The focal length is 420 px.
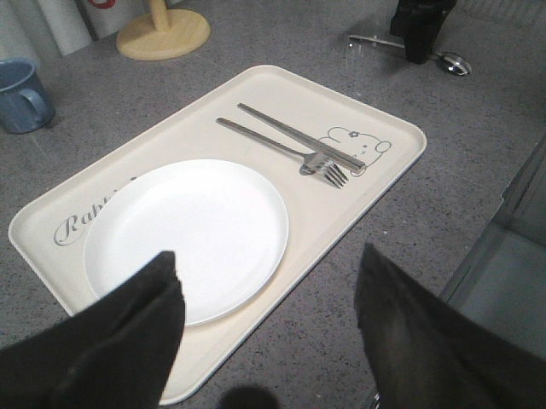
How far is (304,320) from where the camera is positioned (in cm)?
33.1

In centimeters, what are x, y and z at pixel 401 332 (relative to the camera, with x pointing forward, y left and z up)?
(8.9, -2.7, -3.1)

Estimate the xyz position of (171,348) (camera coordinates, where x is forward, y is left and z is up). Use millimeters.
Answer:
(102, 25, -39)

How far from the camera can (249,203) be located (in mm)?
420

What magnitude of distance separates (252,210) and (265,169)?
5.9cm

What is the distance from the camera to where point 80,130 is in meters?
0.540

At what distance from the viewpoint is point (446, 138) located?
18.08 inches

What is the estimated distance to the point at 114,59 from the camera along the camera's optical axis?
2.183 ft

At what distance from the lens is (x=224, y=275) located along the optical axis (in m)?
0.365

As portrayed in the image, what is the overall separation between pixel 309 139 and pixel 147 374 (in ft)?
1.335

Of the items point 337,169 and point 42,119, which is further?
point 42,119

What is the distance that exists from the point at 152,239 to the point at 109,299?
33.0 centimetres

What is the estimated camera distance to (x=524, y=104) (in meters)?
0.487

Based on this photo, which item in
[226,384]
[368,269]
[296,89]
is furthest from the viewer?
[296,89]

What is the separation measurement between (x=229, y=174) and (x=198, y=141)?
0.266 feet

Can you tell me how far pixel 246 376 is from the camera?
30.7 centimetres

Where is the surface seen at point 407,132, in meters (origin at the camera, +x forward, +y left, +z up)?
(0.470, -0.149, 0.060)

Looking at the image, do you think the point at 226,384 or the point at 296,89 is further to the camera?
the point at 296,89

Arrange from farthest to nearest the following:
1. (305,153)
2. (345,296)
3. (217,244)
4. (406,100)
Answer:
(406,100) > (305,153) > (217,244) > (345,296)

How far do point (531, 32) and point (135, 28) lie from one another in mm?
615

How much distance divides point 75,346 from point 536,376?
72 millimetres

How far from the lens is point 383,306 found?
0.098 metres

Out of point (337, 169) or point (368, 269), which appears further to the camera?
point (337, 169)
